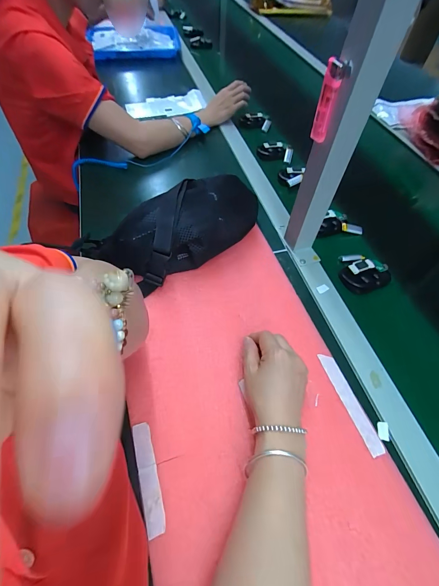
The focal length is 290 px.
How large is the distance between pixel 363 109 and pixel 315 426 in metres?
0.378

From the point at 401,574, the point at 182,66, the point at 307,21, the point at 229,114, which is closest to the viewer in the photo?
the point at 401,574

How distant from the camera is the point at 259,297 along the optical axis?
44.7 cm

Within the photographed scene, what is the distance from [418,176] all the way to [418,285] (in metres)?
0.277

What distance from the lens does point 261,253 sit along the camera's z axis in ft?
1.617

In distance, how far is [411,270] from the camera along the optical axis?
744 millimetres

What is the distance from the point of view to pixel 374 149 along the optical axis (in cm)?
83.5

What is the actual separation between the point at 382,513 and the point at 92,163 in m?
0.739

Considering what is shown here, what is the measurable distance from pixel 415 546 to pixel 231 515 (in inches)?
7.00

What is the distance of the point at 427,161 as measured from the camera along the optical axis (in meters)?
0.681

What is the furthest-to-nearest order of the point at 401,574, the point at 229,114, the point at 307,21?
the point at 307,21
the point at 229,114
the point at 401,574

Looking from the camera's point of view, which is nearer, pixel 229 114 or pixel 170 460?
pixel 170 460

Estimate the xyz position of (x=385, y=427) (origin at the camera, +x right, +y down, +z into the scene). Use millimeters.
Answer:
(198, 160, 343)

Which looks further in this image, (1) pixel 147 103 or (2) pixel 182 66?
(2) pixel 182 66

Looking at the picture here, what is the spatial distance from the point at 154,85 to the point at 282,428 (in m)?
1.103

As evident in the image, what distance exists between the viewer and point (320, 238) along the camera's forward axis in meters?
0.525

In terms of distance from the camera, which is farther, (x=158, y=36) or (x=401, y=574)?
(x=158, y=36)

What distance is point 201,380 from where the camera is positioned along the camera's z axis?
36.8cm

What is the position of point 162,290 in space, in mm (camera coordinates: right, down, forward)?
(-86, -3, 439)

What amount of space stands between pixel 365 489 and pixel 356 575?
0.071m

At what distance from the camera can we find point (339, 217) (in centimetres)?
55.4

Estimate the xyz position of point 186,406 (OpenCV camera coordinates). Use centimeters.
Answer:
(-4.0, 13.8, 35.0)

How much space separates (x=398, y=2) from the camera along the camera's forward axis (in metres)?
0.260
